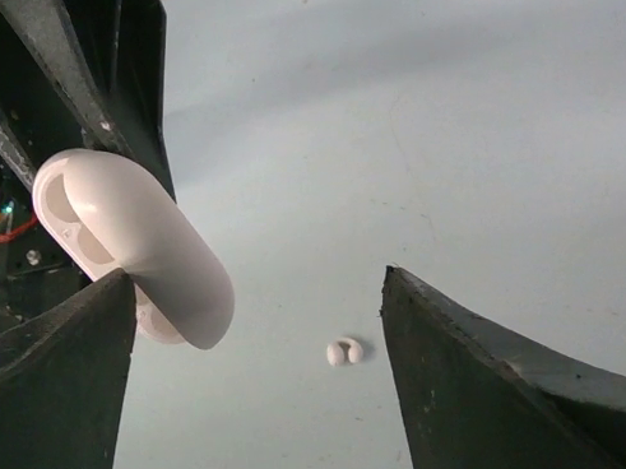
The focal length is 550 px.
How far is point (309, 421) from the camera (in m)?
0.422
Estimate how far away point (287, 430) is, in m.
0.424
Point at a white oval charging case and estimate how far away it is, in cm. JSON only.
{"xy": [107, 212], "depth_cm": 13.8}
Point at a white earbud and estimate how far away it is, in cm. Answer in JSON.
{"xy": [356, 352], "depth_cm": 43.0}
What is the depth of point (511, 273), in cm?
43.1
